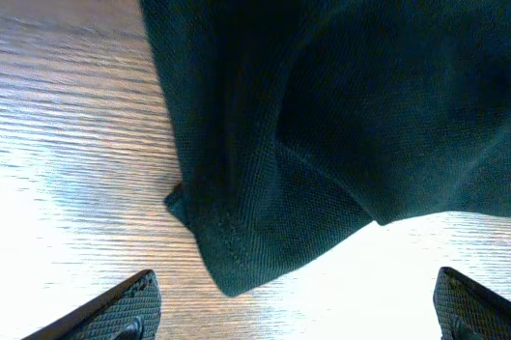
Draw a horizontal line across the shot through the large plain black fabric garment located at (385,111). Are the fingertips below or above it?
below

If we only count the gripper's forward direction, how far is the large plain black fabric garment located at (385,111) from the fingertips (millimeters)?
30

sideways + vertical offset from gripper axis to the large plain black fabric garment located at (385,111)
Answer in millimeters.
right by 29, up by 46

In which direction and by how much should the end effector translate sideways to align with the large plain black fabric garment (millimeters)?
right by 29

